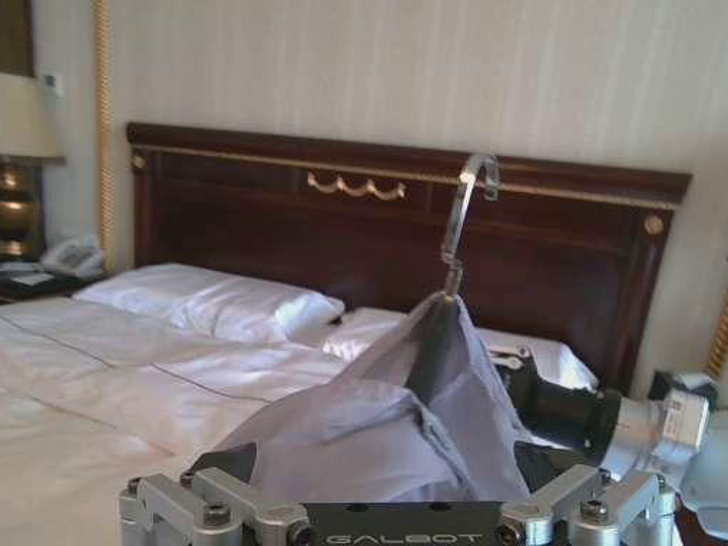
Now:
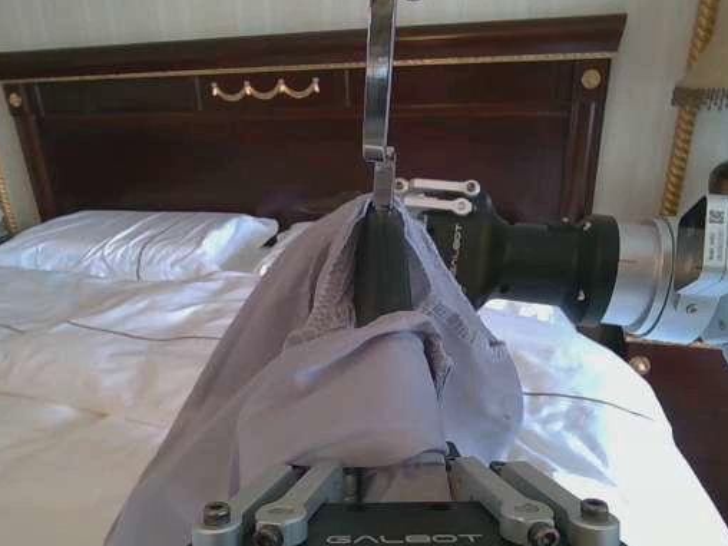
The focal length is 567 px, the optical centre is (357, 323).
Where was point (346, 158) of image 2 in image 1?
[418, 256]
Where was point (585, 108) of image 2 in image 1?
[645, 249]
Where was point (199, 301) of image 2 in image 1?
[269, 367]
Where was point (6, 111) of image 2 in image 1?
[129, 169]
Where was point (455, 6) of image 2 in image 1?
[536, 143]
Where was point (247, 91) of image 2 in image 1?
[339, 186]
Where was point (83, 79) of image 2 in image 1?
[200, 154]
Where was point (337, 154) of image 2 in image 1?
[410, 252]
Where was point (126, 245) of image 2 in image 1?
[208, 302]
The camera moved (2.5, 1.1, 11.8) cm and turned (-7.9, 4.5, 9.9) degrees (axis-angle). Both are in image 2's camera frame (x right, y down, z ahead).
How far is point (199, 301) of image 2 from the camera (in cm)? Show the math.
Match in image 1: (269, 367)
Lens distortion: small
With the camera's turn undone = (269, 367) rotated by (7.9, -4.5, -9.9) degrees = (225, 308)
Parallax in x = 225 - 199 = 26 px
Pixels from centre = 225 - 357 = -132 px
Depth = (focal length * move right - pixels from centre * move ahead) / parallax = (567 * 2.5 - (-132) * 11.8) / 26 = (1417.5 - (-1557.6)) / 26 = 2975.1 / 26 = 114.4 cm
